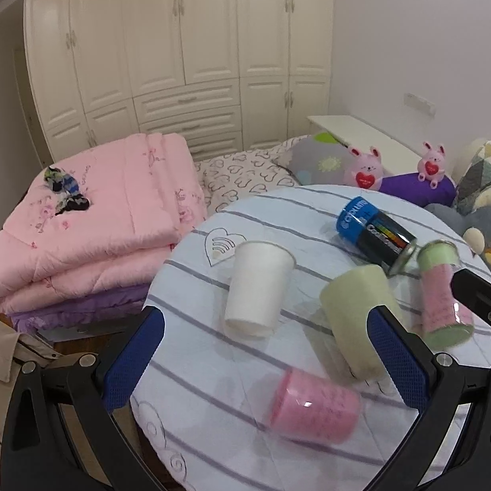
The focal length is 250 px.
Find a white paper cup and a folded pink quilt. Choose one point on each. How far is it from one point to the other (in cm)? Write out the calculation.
White paper cup: at (258, 288), depth ≈ 23.7 cm
Folded pink quilt: at (110, 222), depth ≈ 65.0 cm
Gap in the image plane ≈ 47.5 cm
Depth gap = 65.0 - 23.7 = 41.3 cm
Distance = √(gap in the image plane² + depth gap²) = √(47.5² + 41.3²) = 62.9 cm
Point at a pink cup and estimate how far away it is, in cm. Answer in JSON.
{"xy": [315, 409], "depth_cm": 15.1}
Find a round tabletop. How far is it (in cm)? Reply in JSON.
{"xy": [198, 270], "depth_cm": 32.0}
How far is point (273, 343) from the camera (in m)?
0.248
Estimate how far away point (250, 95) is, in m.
1.646
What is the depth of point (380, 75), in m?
1.220
